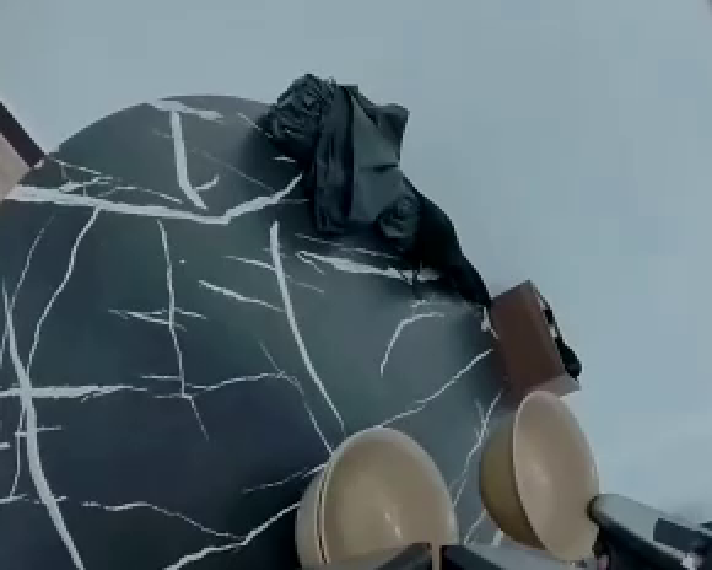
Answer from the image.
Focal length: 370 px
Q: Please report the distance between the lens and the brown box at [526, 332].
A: 60.3 centimetres
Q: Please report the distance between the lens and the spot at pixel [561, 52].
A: 50.0 centimetres
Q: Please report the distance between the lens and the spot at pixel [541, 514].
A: 20.6 centimetres
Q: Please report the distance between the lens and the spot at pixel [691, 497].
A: 78.0 centimetres
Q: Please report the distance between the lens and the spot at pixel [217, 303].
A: 24.0 centimetres
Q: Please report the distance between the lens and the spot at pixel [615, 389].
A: 75.6 centimetres
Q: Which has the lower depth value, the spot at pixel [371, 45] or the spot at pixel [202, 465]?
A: the spot at pixel [202, 465]
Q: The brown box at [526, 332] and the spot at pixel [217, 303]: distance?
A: 53.6 centimetres
